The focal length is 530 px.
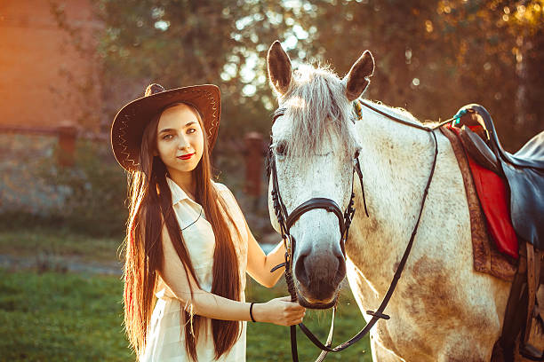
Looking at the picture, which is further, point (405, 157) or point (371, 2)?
point (371, 2)

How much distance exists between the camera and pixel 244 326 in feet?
7.36

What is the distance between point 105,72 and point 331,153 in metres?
9.19

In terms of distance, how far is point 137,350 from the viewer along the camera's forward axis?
2.29m

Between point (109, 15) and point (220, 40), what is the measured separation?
215 centimetres

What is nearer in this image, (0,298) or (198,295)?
(198,295)

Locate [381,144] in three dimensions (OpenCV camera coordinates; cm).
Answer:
(46, -16, 222)

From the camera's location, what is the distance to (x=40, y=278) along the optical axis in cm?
619

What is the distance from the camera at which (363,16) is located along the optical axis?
948 cm

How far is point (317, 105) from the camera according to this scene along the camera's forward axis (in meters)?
1.85

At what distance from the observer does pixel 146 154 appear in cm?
211

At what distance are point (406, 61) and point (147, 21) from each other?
482 centimetres

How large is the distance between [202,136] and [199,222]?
1.18 feet

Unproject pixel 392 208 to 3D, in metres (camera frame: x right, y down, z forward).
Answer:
(0.49, 0.11, 2.17)

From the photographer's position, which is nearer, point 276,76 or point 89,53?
point 276,76

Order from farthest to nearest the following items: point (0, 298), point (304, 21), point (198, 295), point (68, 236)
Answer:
point (304, 21) > point (68, 236) > point (0, 298) > point (198, 295)

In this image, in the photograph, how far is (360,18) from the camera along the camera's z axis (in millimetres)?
9492

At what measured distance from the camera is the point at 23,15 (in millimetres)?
13211

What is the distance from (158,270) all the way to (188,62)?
8.05m

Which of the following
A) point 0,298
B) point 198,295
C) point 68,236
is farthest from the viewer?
point 68,236

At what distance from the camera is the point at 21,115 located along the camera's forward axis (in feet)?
43.8

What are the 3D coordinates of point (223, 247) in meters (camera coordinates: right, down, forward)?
(-0.19, 0.26, 2.11)

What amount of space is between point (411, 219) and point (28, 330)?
390 cm
